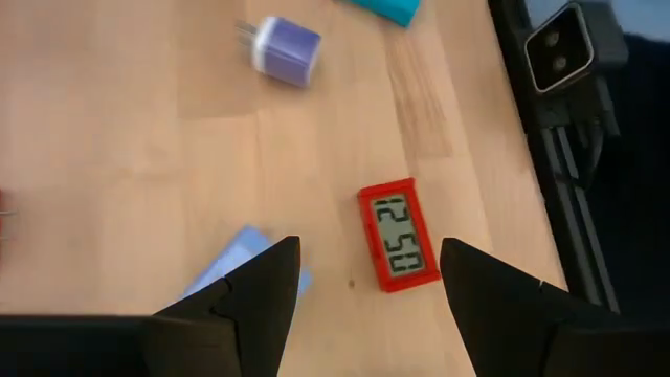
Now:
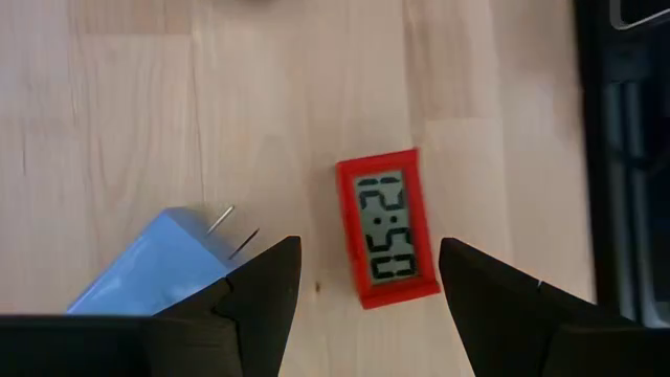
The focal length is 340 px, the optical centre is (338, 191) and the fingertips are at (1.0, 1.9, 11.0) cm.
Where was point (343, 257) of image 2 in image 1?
[368, 256]
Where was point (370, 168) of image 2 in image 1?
[381, 192]
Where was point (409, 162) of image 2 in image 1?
[409, 187]
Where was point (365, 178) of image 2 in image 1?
[379, 200]
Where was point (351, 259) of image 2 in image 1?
[374, 257]
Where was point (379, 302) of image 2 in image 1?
[397, 287]
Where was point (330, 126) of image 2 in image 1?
[350, 167]
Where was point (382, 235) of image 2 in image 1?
[395, 239]
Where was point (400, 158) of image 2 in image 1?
[402, 185]
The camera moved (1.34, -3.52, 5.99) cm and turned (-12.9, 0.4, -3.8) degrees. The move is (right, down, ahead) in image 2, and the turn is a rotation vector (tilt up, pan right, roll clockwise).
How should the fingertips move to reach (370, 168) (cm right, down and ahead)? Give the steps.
In image 1: (381, 192)
Lens distortion: small
Corrected for the turn = (381, 192) rotated by (12.9, -0.4, 3.8) degrees = (382, 117)
Parallax in y = 117 - 168 = -51 px
Pixels from centre = 117 - 191 = -74 px
Depth = (focal length * move down - pixels from centre * move ahead) / parallax = (340 * (-3.52) - (-74) * 5.99) / (-51) = (-1196.8 - (-443.26)) / (-51) = -753.54 / (-51) = 14.8 cm
Right of the camera = (x - centre x) * depth / focal length = (370 - 338) * 14.8 / 340 = 1.4 cm
Down from the camera = (y - centre y) * depth / focal length = (168 - 191) * 14.8 / 340 = -1.0 cm
Offset = (right, down, depth) - fingertips = (1.4, -1.0, 14.8) - (1.0, 1.9, 11.0) = (0.4, -2.9, 3.8) cm
Between the fingers? no
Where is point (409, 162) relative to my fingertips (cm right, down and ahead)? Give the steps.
In image 1: (409, 187)
Lens distortion: small
Corrected for the turn = (409, 187) rotated by (12.9, -0.4, 3.8) degrees = (411, 114)
Parallax in y = 114 - 162 = -48 px
Pixels from centre = 114 - 191 = -77 px
Depth = (focal length * move down - pixels from centre * move ahead) / parallax = (340 * (-3.52) - (-77) * 5.99) / (-48) = (-1196.8 - (-461.23)) / (-48) = -735.57 / (-48) = 15.3 cm
Right of the camera = (x - centre x) * depth / focal length = (409 - 338) * 15.3 / 340 = 3.2 cm
Down from the camera = (y - centre y) * depth / focal length = (162 - 191) * 15.3 / 340 = -1.3 cm
Offset = (right, down, depth) - fingertips = (3.2, -1.3, 15.3) - (1.0, 1.9, 11.0) = (2.2, -3.2, 4.3) cm
Between the fingers? no
